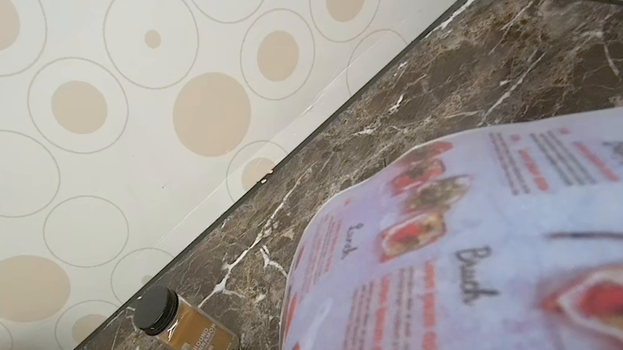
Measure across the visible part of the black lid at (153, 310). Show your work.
Actual size: about 4.1 cm
Endpoints: (141, 329), (168, 289)
Apparent size = sqrt((168 - 141)^2 + (329 - 289)^2) = 48 px
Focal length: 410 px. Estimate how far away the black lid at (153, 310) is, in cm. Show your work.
Distance = focal length * actual size / apparent size = 410 * 4.1 / 48 = 35.0 cm
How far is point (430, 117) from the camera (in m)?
0.462
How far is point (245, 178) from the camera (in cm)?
59.6
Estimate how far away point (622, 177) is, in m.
0.087
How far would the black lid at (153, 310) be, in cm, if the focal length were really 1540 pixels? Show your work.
Distance = focal length * actual size / apparent size = 1540 * 4.1 / 48 = 131.5 cm
